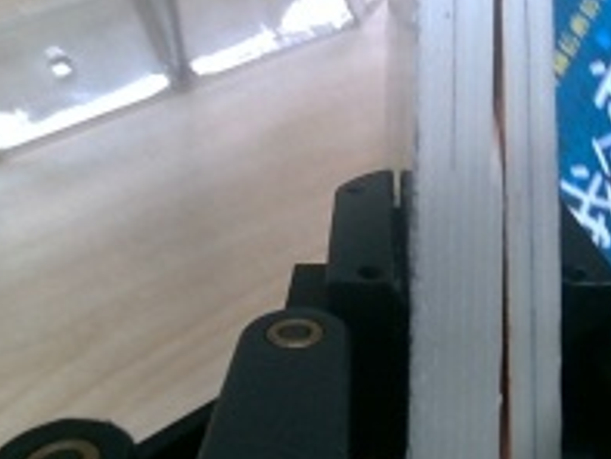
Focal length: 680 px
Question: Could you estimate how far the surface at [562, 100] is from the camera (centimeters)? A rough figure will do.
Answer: around 26cm

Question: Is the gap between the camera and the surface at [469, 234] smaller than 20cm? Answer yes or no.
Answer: yes

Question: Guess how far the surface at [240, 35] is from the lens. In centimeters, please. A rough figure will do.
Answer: around 28cm

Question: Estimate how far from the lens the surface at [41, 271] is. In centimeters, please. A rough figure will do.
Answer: around 27cm

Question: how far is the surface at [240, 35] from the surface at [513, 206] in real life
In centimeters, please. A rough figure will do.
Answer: around 22cm

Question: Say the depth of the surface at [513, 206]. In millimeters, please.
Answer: around 72mm

